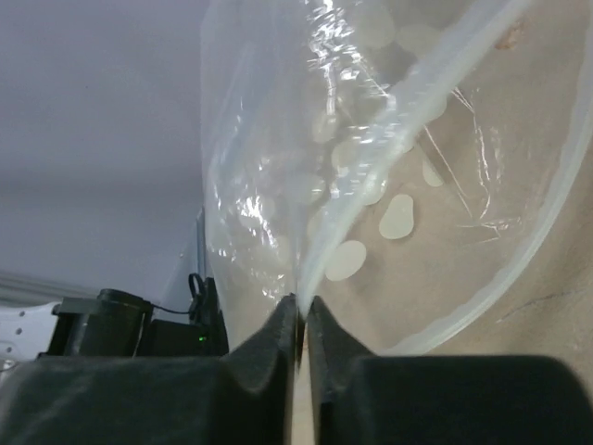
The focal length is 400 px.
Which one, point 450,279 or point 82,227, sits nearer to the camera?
point 450,279

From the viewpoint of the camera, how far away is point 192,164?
638 millimetres

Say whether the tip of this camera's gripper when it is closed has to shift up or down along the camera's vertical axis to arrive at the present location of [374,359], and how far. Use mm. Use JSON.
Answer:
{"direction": "up", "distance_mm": 16}

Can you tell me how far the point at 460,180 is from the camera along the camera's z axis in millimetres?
206

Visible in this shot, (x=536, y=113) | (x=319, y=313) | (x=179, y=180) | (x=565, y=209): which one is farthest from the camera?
(x=179, y=180)

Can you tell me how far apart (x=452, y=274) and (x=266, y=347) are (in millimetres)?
134

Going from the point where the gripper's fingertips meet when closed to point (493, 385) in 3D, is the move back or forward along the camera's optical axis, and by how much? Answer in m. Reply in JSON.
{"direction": "back", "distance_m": 0.116}

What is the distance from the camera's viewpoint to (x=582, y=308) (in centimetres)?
13.5

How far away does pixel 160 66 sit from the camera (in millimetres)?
542

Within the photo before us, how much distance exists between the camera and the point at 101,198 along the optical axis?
648 mm

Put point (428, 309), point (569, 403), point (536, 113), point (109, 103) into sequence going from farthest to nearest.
point (109, 103) → point (428, 309) → point (536, 113) → point (569, 403)

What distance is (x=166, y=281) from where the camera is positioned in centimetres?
77.9

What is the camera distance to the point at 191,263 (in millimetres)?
652

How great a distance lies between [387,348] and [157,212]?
552 mm

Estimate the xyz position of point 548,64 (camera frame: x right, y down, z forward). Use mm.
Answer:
(113, -71, 177)

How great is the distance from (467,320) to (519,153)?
0.079 m

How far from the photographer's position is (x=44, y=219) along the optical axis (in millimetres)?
650

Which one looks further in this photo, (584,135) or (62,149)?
(62,149)

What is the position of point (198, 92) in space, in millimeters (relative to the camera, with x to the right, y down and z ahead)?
(-137, -183, 571)

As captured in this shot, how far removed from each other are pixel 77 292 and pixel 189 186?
11.81 inches

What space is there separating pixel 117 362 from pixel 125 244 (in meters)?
0.734

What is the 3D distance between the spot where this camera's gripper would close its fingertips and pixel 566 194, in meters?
0.110

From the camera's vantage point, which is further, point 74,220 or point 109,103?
point 74,220

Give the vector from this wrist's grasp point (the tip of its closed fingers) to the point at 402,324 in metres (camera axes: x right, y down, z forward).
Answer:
(0.055, 0.026, 0.064)

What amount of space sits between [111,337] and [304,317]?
12.80 inches

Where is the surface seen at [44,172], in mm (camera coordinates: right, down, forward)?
(-374, -74, 605)

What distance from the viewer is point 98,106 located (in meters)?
0.560
